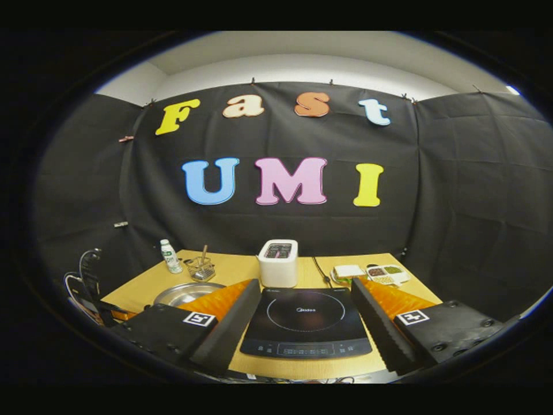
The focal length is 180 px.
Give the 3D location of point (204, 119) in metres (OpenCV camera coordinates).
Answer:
(-0.490, -0.644, 0.886)

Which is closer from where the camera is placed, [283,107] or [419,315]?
[419,315]

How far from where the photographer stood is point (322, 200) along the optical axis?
0.89 meters

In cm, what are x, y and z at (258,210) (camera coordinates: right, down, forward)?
(-9.8, 1.8, 93.6)

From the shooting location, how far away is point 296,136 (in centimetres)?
84.2

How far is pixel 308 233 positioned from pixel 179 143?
1.03m

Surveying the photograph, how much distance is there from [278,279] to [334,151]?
2.424 ft

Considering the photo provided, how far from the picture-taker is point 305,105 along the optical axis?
813 millimetres

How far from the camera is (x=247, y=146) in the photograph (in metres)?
0.88

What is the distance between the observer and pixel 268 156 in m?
0.88

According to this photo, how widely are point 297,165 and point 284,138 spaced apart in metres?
0.19

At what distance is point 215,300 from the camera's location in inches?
3.96

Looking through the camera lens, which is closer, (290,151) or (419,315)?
(419,315)

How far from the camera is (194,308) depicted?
8.4cm

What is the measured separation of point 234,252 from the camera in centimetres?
99.9

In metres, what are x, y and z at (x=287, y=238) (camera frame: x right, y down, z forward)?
(0.059, 0.193, 0.942)

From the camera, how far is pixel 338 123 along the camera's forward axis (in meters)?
0.81

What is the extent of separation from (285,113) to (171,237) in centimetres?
115.1

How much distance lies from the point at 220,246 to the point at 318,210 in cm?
62.9

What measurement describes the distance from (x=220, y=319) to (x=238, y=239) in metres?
0.93
